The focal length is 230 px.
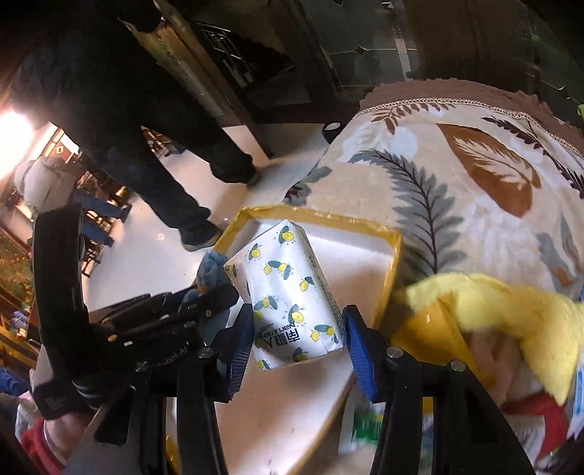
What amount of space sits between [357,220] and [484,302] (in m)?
0.116

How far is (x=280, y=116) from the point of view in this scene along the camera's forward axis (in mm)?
1337

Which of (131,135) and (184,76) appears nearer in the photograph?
(131,135)

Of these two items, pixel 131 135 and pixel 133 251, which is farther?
pixel 133 251

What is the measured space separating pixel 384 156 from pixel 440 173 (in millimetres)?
73

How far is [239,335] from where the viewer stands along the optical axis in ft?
0.291

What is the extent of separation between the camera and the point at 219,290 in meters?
0.160

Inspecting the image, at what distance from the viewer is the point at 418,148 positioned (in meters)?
0.226

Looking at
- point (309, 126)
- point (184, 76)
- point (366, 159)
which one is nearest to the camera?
point (366, 159)

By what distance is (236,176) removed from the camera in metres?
1.008

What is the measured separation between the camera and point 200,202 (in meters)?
1.230

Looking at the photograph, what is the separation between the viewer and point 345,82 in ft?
2.704

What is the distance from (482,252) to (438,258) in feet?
0.149

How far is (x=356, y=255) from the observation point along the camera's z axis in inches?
7.84

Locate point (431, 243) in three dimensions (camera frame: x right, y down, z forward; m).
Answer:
(0.120, -0.006, 0.176)

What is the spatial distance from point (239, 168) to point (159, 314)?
96.0 cm

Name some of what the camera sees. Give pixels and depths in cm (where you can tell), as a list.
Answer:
- yellow plush cloth (511, 307)
- towel (212, 270): 16.7 cm
- white tissue pack (288, 292): 10.9 cm
- tray (321, 216): 18.7 cm

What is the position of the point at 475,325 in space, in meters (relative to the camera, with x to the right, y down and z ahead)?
(0.126, 0.053, 0.115)
